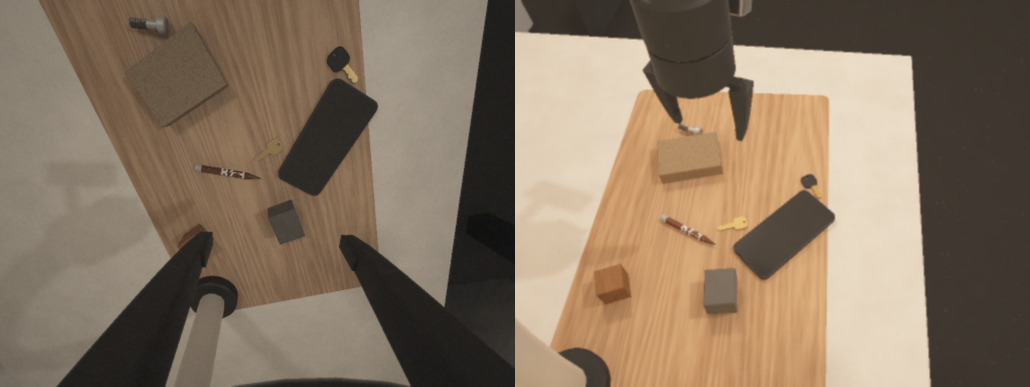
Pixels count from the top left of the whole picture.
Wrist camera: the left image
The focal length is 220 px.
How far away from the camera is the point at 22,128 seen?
31.0cm

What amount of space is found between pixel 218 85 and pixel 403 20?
228 millimetres

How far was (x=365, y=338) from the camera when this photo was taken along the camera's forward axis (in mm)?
461

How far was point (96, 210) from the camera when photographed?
358mm

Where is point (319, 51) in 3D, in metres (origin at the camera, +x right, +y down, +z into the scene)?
(0.076, -0.173, 0.268)

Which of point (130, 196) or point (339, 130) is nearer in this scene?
point (339, 130)

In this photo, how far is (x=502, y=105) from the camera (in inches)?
40.45

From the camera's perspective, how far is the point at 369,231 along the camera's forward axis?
36.2cm

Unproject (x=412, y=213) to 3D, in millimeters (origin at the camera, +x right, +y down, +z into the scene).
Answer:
(247, 31, 350)

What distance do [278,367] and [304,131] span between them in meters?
0.522

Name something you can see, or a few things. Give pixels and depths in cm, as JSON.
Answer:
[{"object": "pencil", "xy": [225, 172], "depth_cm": 31.7}, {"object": "key", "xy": [341, 62], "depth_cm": 26.9}, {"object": "box", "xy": [177, 76], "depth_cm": 25.9}, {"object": "block", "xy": [285, 221], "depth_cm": 31.8}, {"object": "bolt", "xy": [152, 24], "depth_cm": 24.9}, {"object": "phone", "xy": [327, 137], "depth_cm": 29.8}]

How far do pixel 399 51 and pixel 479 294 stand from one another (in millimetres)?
1781

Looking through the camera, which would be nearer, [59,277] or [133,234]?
[133,234]

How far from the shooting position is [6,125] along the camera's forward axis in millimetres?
309

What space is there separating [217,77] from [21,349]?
72.1cm

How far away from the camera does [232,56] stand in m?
0.271

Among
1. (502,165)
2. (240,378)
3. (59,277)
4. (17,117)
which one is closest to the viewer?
(17,117)

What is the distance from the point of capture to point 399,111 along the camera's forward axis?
0.963ft
